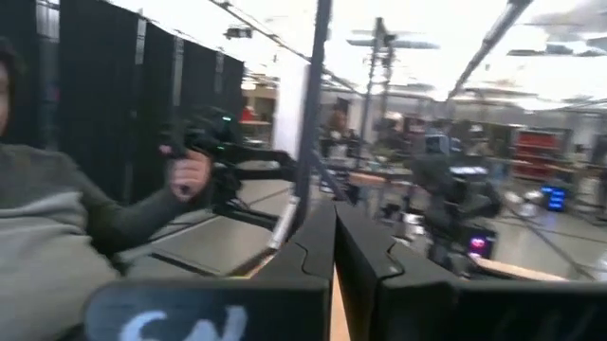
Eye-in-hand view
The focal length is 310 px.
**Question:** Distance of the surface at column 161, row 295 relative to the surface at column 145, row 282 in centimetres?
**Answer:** 0.2

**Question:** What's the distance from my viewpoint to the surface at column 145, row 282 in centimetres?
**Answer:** 3.3

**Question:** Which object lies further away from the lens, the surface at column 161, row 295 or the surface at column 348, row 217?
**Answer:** surface at column 348, row 217

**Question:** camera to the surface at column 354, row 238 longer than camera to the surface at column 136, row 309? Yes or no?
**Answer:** Yes.

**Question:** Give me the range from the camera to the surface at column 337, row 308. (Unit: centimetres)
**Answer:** 51.7

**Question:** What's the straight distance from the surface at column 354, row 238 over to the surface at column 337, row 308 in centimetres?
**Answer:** 49.5

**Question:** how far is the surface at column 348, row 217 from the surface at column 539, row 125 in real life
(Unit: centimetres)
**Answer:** 450.1

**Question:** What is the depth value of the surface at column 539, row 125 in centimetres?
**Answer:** 358.2

